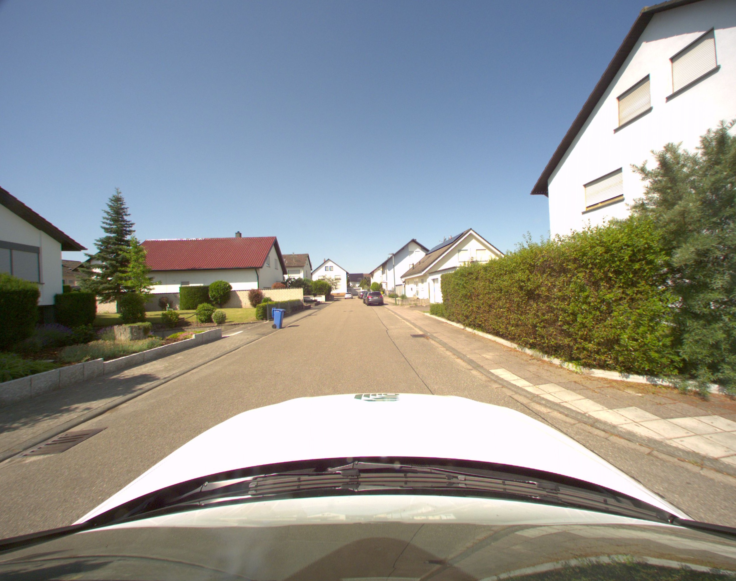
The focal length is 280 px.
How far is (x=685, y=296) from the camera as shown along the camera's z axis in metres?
3.56

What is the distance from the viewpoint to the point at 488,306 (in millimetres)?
7525

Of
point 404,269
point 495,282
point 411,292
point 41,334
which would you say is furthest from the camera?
point 404,269

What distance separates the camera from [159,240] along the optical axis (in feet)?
105

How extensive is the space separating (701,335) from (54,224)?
21.5m

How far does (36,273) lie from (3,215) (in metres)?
2.64

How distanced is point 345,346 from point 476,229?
25.6 meters

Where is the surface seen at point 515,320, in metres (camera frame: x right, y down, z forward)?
(3.21, 0.72, 6.20)

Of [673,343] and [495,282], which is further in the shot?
[495,282]

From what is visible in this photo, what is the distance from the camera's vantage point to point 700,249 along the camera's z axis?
3.27 meters

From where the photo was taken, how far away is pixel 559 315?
4.71m

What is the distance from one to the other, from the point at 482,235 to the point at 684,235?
1085 inches

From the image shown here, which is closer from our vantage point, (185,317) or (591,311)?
(591,311)

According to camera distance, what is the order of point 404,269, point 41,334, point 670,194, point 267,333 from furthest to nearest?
point 404,269, point 267,333, point 41,334, point 670,194

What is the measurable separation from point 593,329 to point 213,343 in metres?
9.87

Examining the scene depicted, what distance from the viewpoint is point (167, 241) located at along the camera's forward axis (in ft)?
105

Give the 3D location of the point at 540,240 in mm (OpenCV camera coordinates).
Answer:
(2980, -857, 4898)

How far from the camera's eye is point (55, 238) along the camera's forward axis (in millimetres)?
13385

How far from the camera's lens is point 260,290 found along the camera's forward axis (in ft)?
83.5

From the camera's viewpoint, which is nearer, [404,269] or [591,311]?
[591,311]

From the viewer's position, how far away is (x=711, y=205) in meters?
3.46

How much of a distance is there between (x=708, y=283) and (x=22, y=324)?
533 inches

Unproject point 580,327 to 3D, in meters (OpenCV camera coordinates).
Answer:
(3.27, 0.60, 4.34)
